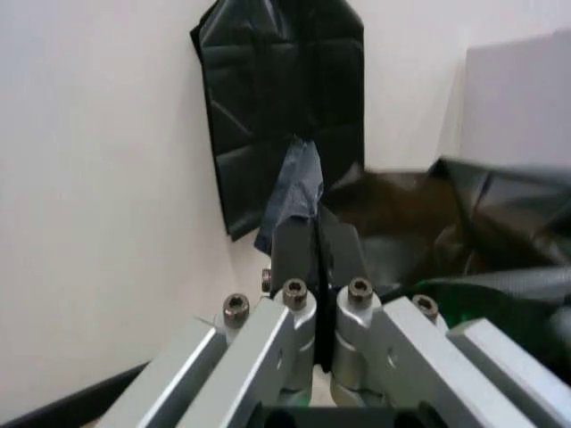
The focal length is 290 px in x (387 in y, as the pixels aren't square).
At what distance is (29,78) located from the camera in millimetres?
385

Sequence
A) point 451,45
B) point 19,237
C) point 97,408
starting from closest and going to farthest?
point 19,237
point 97,408
point 451,45

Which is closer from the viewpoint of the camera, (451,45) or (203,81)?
(203,81)

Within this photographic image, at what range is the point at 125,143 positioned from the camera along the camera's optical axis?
1.468 ft

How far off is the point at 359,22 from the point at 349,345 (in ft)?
1.750

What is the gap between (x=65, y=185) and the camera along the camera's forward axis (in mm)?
425

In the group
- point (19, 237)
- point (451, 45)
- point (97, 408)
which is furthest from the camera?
point (451, 45)

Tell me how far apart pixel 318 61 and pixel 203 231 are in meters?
0.309

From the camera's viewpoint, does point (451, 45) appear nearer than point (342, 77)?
No

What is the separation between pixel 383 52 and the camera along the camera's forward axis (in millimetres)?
614

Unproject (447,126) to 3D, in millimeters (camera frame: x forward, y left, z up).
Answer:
(734, -414, 173)

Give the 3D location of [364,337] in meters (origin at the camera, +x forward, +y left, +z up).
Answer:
(0.085, -0.023, -0.027)

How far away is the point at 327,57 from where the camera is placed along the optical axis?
52.2cm

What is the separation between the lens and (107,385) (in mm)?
505

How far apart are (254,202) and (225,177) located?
6.9 cm

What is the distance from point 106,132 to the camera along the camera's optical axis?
434 mm

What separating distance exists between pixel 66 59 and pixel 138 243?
0.735 feet

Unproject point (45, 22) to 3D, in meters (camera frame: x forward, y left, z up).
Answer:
(0.381, 0.319, 0.193)

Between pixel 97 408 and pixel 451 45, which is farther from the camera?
pixel 451 45

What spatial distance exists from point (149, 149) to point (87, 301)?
21.3cm

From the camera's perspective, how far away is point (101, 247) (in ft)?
1.513

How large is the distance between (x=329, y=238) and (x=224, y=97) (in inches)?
15.47

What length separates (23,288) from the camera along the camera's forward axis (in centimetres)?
42.8
